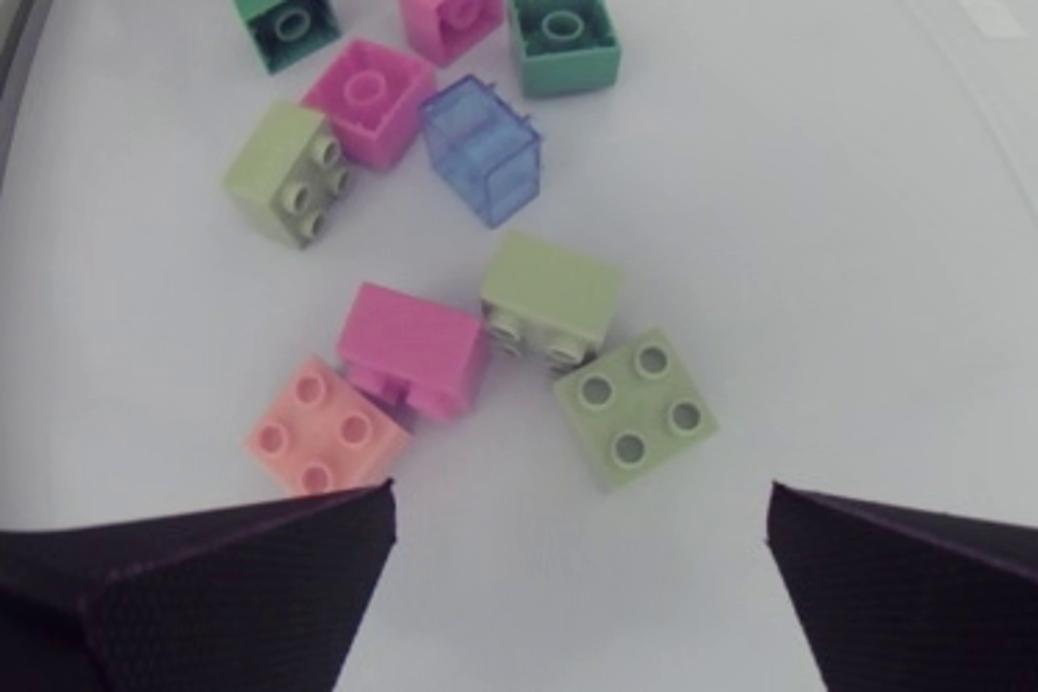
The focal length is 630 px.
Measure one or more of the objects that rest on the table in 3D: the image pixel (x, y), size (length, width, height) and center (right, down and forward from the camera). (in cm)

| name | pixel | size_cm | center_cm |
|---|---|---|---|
| light green toy block | [560, 303] | [3.2, 2.4, 3.0] | [0.8, -0.9, 16.3] |
| light green toy block | [289, 170] | [3.3, 2.6, 3.1] | [-6.8, -4.7, 17.6] |
| translucent blue toy block | [474, 139] | [3.4, 2.3, 3.0] | [-1.2, -5.4, 17.7] |

